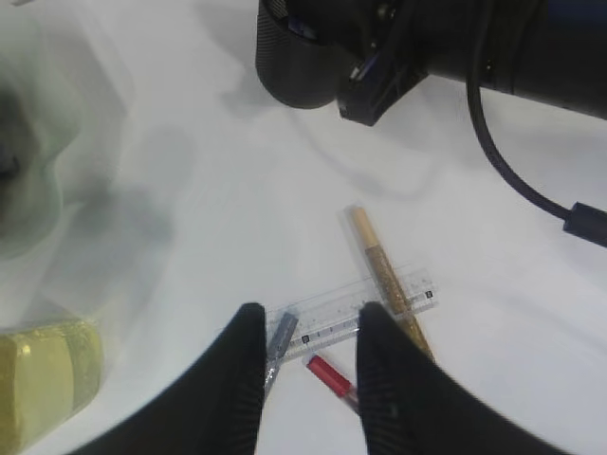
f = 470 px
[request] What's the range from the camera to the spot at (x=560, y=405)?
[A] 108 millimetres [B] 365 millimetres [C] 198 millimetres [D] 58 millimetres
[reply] B
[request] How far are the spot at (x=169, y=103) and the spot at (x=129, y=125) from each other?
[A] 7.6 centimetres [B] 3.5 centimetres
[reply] B
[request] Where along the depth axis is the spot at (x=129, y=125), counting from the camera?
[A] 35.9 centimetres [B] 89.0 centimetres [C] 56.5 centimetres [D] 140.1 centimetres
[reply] A
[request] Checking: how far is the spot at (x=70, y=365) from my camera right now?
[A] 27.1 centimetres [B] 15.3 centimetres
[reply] A
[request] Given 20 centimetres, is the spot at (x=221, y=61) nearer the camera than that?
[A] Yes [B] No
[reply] B
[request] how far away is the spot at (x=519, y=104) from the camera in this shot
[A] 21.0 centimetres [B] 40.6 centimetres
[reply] B
